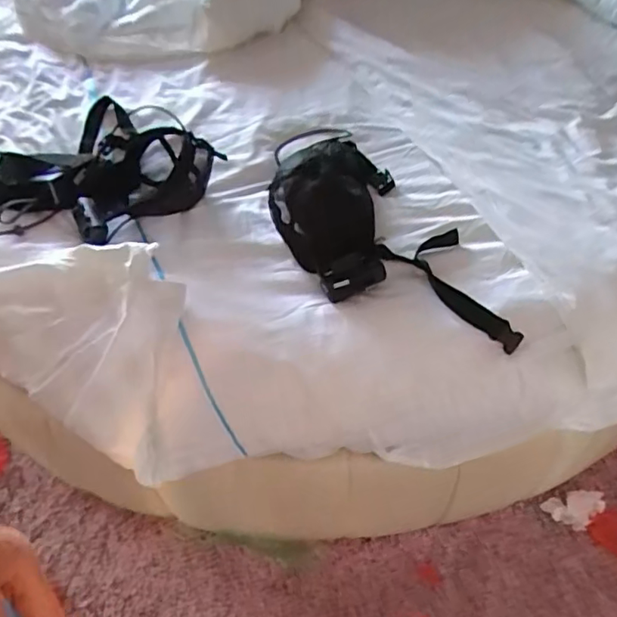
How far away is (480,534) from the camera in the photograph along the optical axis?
1123 mm

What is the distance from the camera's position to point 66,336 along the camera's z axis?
2.709ft

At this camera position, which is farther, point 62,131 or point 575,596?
point 62,131

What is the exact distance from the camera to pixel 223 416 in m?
0.812

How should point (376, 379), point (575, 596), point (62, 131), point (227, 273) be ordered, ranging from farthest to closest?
point (62, 131) → point (575, 596) → point (227, 273) → point (376, 379)

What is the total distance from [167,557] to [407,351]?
702mm

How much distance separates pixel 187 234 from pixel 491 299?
53.1cm

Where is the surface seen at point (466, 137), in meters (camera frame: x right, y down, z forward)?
(0.294, -0.318, 1.007)

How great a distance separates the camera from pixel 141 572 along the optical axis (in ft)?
3.608

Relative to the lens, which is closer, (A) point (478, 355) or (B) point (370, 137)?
(A) point (478, 355)

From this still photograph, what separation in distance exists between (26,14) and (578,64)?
4.367 feet

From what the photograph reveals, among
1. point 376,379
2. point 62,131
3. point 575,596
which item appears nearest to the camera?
point 376,379

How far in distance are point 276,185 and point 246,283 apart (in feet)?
0.668

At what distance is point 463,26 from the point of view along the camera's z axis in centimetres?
122.2

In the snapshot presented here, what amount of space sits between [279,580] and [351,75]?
105.2cm

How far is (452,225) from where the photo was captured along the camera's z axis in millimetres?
923

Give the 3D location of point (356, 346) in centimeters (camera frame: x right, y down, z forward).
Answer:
(7.2, 5.7, 80.6)

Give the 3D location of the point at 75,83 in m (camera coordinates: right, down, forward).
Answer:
(-0.518, -0.500, 1.198)

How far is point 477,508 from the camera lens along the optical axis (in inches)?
41.65

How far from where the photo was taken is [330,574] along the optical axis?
107.4 cm

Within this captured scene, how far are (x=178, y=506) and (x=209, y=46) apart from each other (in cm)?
97.8

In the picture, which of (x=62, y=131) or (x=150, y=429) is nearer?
(x=150, y=429)

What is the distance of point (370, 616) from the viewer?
41.03 inches
